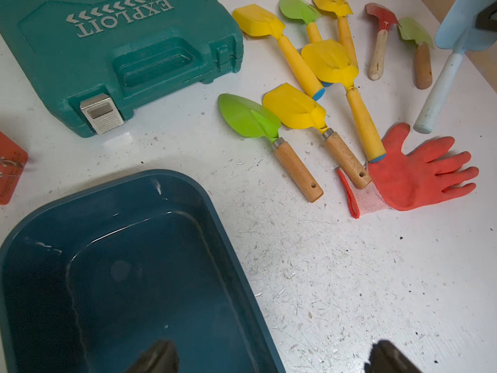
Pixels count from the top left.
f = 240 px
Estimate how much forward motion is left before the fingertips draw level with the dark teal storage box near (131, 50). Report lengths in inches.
10.7
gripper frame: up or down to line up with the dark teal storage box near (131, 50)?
up
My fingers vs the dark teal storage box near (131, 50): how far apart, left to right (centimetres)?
left by 16.7
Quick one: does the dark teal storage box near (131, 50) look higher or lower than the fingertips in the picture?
higher
